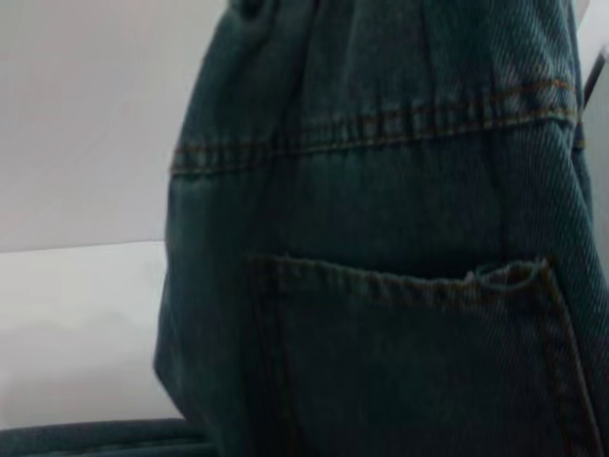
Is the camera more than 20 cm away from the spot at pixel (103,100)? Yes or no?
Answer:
Yes
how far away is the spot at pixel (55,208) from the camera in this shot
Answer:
44.6 cm
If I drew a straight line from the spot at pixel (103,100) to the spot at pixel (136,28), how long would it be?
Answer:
5.9 cm
